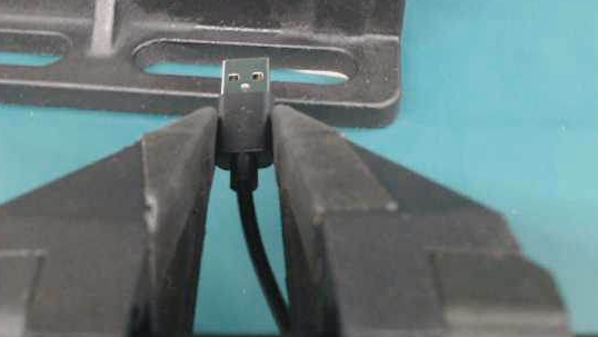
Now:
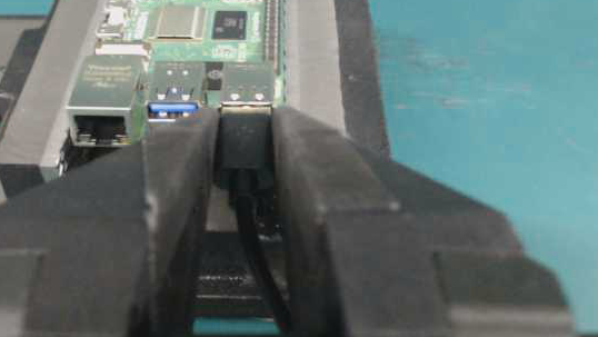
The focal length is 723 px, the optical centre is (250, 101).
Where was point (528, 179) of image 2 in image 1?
out of view
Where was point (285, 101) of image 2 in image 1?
out of view
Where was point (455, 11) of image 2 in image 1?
out of view
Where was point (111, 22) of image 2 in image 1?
out of view
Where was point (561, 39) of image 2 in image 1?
out of view
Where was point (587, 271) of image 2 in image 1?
out of view
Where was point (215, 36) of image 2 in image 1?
out of view
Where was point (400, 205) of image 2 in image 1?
on the gripper
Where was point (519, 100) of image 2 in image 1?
out of view
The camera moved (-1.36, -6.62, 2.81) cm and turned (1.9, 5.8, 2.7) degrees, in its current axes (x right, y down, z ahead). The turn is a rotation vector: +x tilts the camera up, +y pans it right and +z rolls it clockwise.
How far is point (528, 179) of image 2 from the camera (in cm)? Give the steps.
Same point in image 1: out of view, so can't triangulate
Depth ≈ 25.0 cm
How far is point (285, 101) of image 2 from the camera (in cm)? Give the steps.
Same point in image 1: out of view, so can't triangulate
Depth ≈ 19.9 cm
